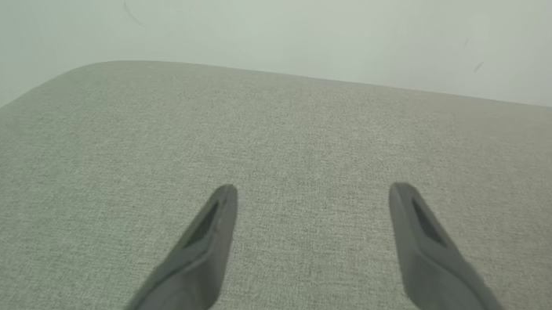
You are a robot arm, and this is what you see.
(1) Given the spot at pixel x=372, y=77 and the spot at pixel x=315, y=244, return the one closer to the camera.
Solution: spot at pixel x=315, y=244
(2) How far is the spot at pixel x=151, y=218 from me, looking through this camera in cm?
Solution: 24
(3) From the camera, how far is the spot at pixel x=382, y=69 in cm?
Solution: 64
